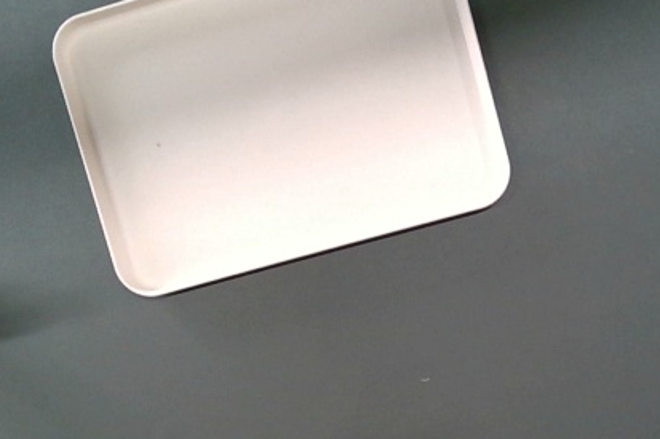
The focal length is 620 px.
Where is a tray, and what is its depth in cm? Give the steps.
Location: (280, 109)
Endpoints: (83, 161), (479, 53)
Size in pixels = sqrt((479 - 83)^2 + (161 - 53)^2) = 410 px
Actual size: about 38.2 cm
Depth = focal length * actual size / size in pixels = 620 * 38.2 / 410 = 57.8 cm
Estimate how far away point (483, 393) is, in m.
0.584
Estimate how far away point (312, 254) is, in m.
0.577
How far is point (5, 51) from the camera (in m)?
0.571
